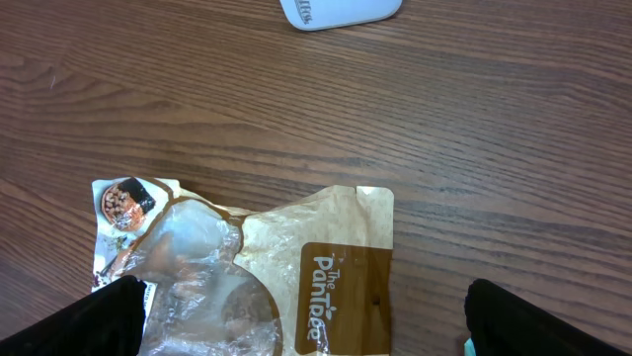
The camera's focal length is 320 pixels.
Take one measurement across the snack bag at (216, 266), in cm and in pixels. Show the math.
Actual size ≈ 21.9 cm
Endpoints: (94, 266), (388, 268)
Apparent size = √((388 − 94)² + (268 − 266)²) = 294 px
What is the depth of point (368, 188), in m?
0.236
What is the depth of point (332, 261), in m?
0.208
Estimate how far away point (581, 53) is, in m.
0.219
